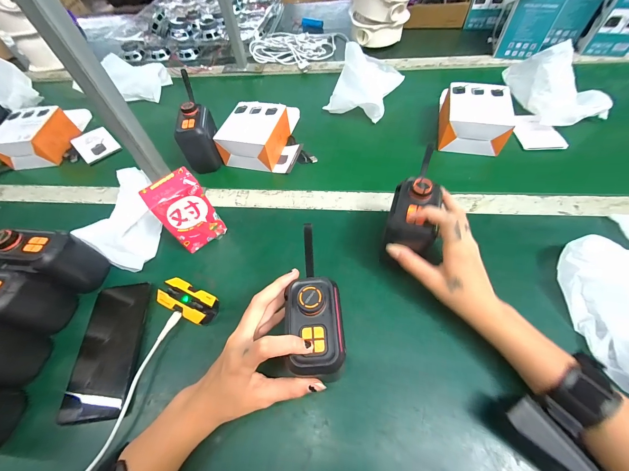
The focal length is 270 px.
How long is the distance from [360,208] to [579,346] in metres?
0.30

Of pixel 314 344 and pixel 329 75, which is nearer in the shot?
pixel 314 344

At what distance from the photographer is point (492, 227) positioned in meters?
0.40

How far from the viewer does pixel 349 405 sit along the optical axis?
0.29 m

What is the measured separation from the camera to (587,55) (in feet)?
2.08

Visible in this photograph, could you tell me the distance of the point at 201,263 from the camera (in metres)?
0.40

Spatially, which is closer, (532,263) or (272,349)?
(272,349)

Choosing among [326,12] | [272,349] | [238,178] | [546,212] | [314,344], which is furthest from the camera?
[326,12]

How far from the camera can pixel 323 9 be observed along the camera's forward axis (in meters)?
0.90

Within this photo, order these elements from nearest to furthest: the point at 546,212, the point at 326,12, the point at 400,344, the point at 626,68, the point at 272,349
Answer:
the point at 272,349, the point at 400,344, the point at 546,212, the point at 626,68, the point at 326,12

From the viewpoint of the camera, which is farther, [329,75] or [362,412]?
[329,75]

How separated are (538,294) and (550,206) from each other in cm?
15.3

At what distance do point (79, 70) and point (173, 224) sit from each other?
187mm

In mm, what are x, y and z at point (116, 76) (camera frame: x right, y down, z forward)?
(-466, -373, 638)

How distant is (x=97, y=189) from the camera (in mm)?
504

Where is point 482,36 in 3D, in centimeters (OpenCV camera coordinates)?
(45.4, -53.9, 73.3)

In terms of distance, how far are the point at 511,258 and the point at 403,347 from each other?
0.670ft

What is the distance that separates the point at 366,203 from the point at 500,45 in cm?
56.6

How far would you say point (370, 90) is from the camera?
0.58m

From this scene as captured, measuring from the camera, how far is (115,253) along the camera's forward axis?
0.36m

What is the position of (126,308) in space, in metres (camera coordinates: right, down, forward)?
(-0.299, 0.117, 0.432)

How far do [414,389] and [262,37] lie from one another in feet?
2.98

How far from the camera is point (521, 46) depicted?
0.62 m
